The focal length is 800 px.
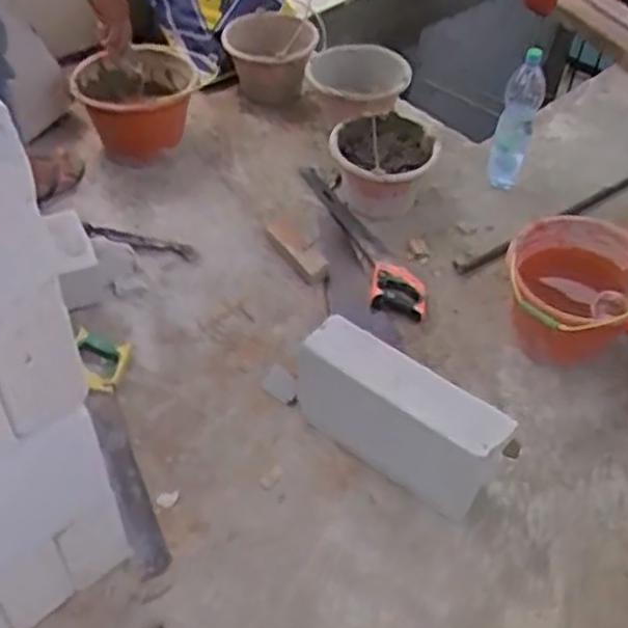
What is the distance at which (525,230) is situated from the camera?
1.546 m

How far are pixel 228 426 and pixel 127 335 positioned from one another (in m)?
0.282

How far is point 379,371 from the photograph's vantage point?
1.247 meters

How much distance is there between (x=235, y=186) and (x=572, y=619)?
1151mm

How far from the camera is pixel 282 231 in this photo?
1.714 metres

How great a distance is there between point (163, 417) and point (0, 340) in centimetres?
62.1

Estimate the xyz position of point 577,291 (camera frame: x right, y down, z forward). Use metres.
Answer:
(0.538, -0.046, 1.633)

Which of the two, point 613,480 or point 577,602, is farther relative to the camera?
point 613,480

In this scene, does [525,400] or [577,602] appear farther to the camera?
[525,400]

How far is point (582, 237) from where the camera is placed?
1.534 meters

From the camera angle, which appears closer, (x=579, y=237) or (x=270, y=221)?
(x=579, y=237)

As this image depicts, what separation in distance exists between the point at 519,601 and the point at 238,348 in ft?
2.145

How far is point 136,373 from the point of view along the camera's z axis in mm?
1480

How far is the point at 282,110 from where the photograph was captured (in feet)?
6.663

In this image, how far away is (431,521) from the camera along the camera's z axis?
1259mm

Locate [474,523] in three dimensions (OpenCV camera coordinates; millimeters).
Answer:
(267, 348, 1315)

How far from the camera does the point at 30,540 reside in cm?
102.5

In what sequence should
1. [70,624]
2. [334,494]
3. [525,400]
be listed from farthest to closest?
[525,400]
[334,494]
[70,624]

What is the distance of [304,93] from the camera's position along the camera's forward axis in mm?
2051

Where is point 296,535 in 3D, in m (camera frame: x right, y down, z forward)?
(-0.029, 0.359, 1.286)

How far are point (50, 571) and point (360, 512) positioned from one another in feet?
1.583

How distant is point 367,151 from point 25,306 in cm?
102.4

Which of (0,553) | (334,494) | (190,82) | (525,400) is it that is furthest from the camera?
(190,82)
